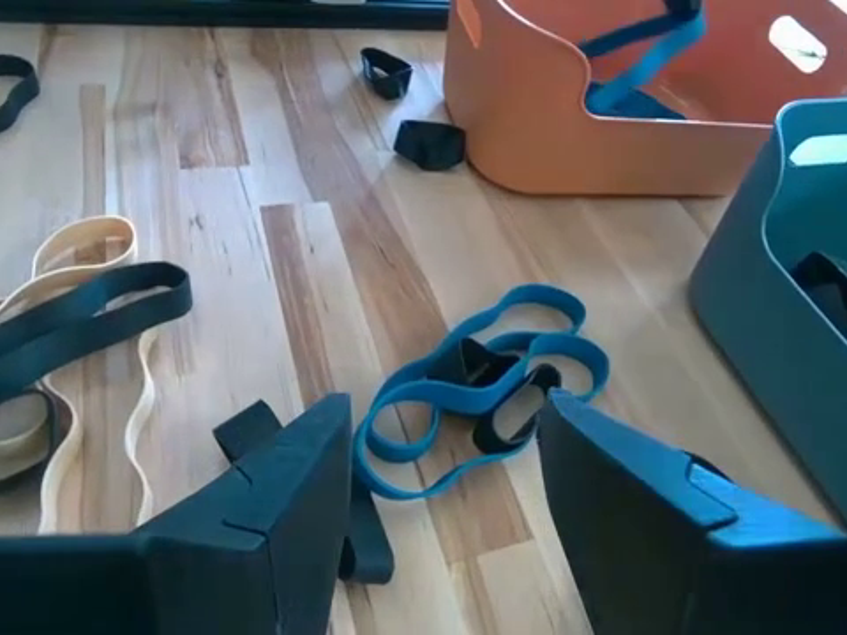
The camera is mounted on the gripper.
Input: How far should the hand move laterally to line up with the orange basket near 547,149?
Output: 8.3 centimetres right
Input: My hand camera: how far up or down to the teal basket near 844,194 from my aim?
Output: 0.1 centimetres up
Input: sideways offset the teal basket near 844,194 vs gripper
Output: 27.9 centimetres right
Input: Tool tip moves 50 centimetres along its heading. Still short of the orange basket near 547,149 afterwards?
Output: Nope
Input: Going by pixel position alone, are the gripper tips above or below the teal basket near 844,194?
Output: Below
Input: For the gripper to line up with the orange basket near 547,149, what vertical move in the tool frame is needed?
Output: 2.9 centimetres up
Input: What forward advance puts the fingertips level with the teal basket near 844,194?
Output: 27.8 centimetres
